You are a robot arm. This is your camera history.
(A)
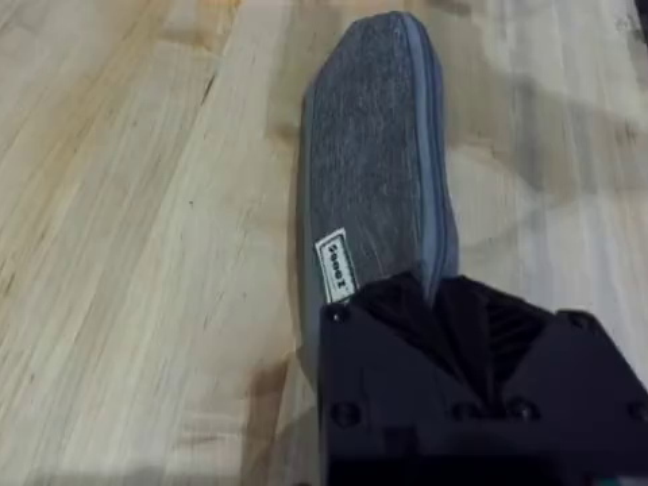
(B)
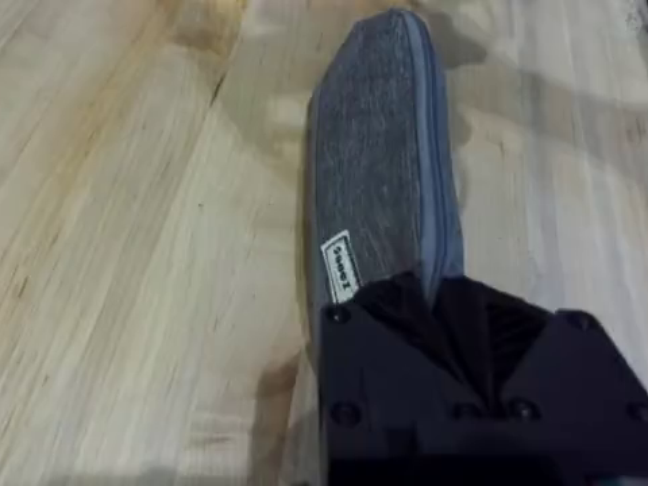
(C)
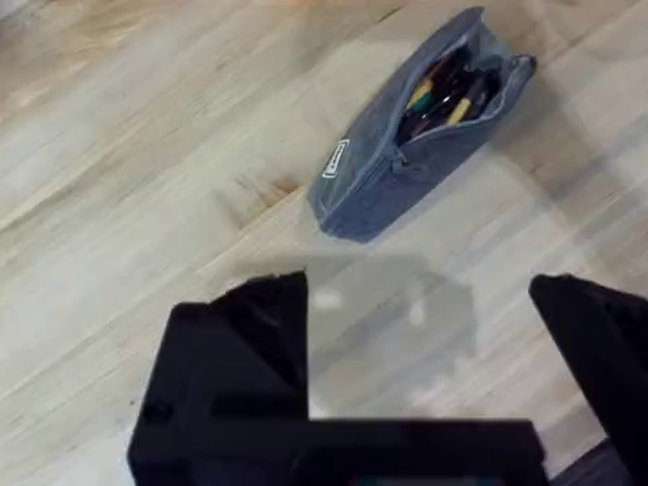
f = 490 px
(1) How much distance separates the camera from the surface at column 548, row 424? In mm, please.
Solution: 464 millimeters.
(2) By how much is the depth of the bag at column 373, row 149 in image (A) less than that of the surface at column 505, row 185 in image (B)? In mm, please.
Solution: 112 millimeters.
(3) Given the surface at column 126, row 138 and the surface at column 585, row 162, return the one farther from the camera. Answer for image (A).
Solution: The surface at column 585, row 162.
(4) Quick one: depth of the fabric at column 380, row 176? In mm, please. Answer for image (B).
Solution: 233 millimeters.
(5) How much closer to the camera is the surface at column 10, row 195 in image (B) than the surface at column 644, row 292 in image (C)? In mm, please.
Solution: 212 millimeters.
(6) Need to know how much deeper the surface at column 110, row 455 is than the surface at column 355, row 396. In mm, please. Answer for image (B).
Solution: 110 millimeters.
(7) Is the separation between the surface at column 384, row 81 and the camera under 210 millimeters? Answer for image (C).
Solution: No.
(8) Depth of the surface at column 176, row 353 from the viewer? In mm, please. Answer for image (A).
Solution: 244 millimeters.
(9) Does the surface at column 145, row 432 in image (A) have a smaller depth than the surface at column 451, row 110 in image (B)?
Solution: Yes.
